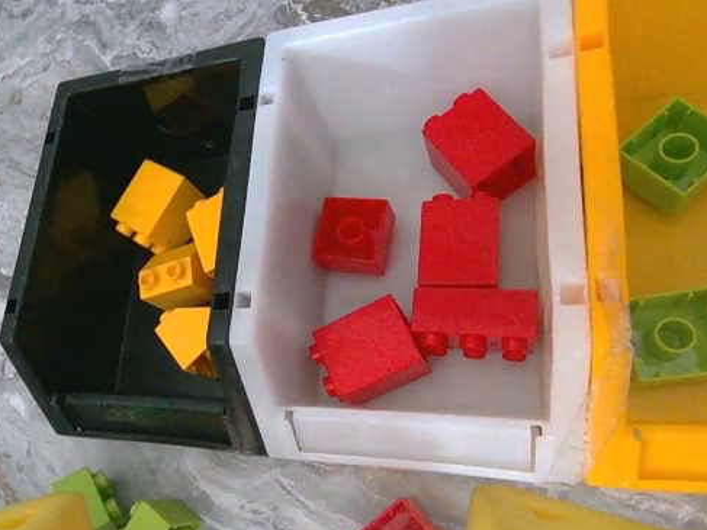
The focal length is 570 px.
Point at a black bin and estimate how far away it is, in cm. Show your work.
Location: (82, 341)
Opposite edges: (132, 70), (132, 439)
Span in the image = 439 − 70 = 369 px
Actual span ≈ 18.0 cm
Depth = focal length × actual span / span in the image = 570 × 18.0 / 369 = 27.8 cm
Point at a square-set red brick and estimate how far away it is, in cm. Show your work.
Location: (481, 150)
Opposite edges: (443, 113), (518, 188)
Span in the image = √((518 − 443)² + (188 − 113)²) = 106 px
Actual span ≈ 4.8 cm
Depth = focal length × actual span / span in the image = 570 × 4.8 / 106 = 25.8 cm
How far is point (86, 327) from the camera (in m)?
0.303
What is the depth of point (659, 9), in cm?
20.3
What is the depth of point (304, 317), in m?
0.258
